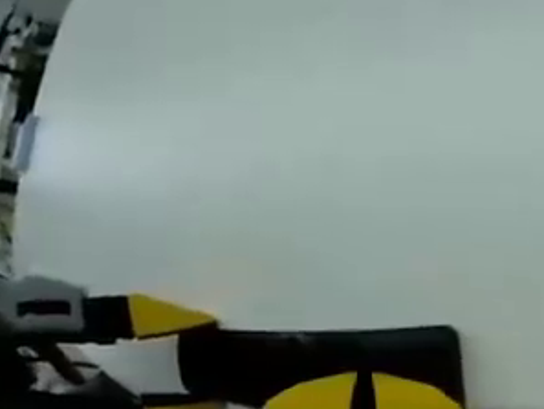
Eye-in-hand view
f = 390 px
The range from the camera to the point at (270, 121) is 19.6 cm.
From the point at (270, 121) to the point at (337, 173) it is 5.3 cm.
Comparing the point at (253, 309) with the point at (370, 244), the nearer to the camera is the point at (370, 244).
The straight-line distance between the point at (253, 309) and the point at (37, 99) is 78.5 cm.
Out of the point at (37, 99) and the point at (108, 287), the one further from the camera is the point at (37, 99).
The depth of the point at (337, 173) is 16.2 cm.
